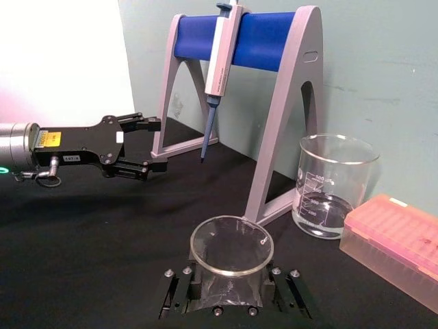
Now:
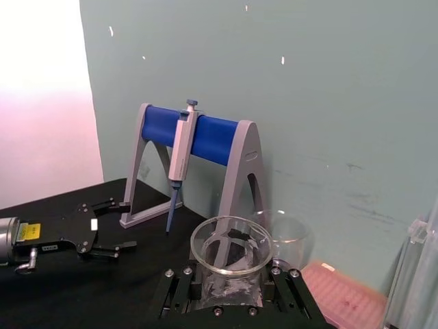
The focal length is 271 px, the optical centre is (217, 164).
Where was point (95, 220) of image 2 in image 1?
[121, 133]
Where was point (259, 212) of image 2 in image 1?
[312, 137]
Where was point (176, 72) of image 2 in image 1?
out of view
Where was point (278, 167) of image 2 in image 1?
[339, 82]
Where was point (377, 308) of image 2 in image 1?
out of view
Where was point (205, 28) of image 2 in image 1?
out of view
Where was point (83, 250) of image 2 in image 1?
[107, 161]
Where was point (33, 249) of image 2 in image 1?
[54, 158]
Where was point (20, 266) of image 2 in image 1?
[40, 174]
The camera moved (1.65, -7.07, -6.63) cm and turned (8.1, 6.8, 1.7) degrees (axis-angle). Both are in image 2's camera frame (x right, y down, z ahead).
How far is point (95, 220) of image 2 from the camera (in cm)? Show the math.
In image 1: (121, 133)
Lens distortion: small
Corrected for the turn = (121, 133) rotated by (-8.1, -6.8, -1.7) degrees = (83, 174)
Disparity in y = 174 − 220 = -46 px
Pixels from centre = 174 − 164 = 10 px
Depth = (focal length × move down − pixels from centre × move ahead) ÷ disparity = (271 × (-7.07) − 10 × (-6.63)) ÷ (-46) = (-1915.97 − (-66.3)) ÷ (-46) = -1849.67 ÷ (-46) = 40.2 cm
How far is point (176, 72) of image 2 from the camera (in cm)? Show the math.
In image 1: out of view, so can't triangulate
Estimated depth ≈ 63.1 cm
